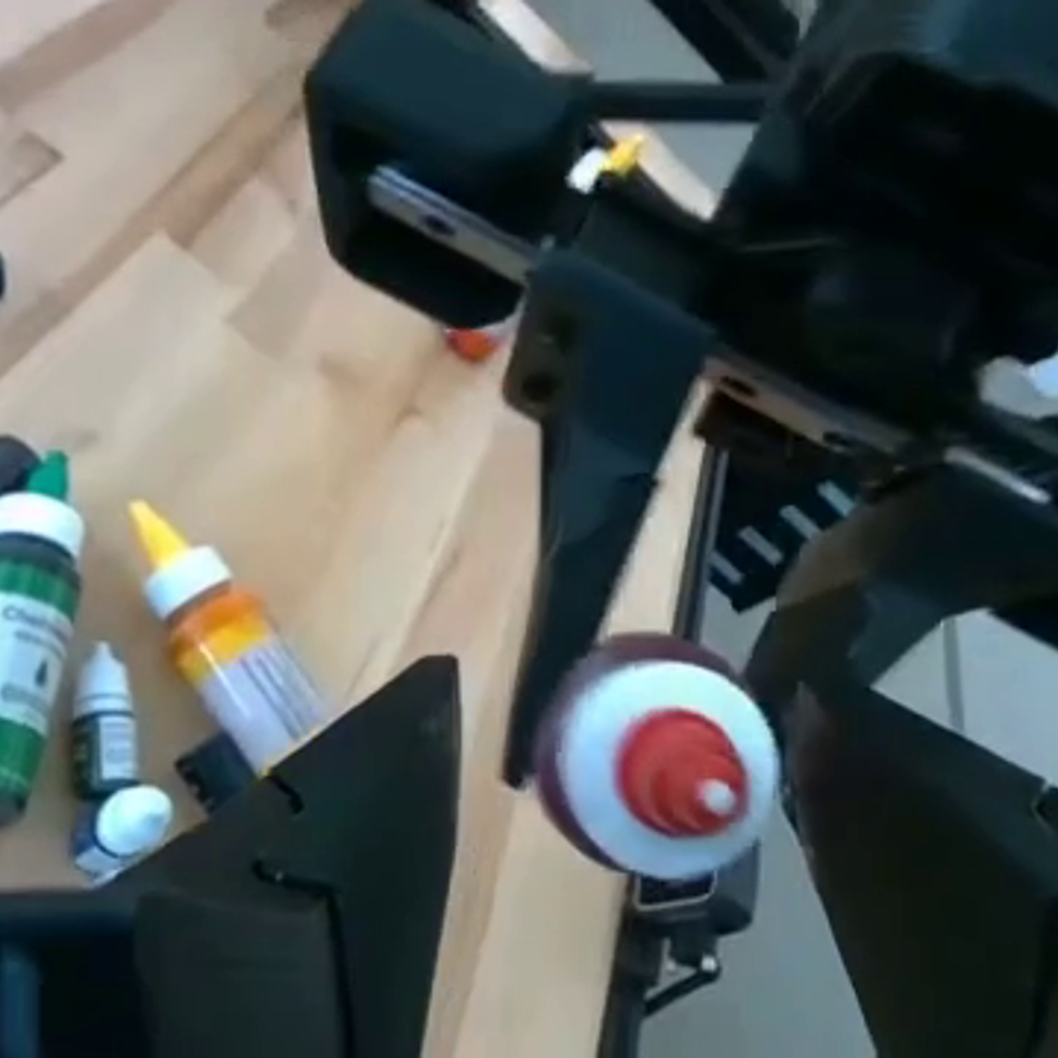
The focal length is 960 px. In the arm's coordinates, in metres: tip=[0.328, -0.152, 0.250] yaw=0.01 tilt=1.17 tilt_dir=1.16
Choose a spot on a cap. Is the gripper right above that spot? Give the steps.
Cap: pixel (665, 762)
Spot straight below the gripper: (568, 738)
Error right in the image ≈ 0.008 m
Error up in the image ≈ -0.003 m
Image right, in the arm's axes = (cos(yaw), sin(yaw)) = (cos(0.01), sin(0.01)) = (1.000, 0.010)
Image up, in the arm's axes = (-sin(yaw), cos(yaw)) = (-0.010, 1.000)
Move = error right * image right + error up * image up = 0.008 * (1.000, 0.010) + (-0.003) * (-0.010, 1.000) = (0.008, -0.003) m
Goal = tip + move = (0.328, -0.152) + (0.008, -0.003) = (0.336, -0.155) m
Length of the move = sqrt(0.008^2 + (-0.003)^2) = 0.009 m
Lined up (within 0.02 m)? 0.009 < 0.02, so yes
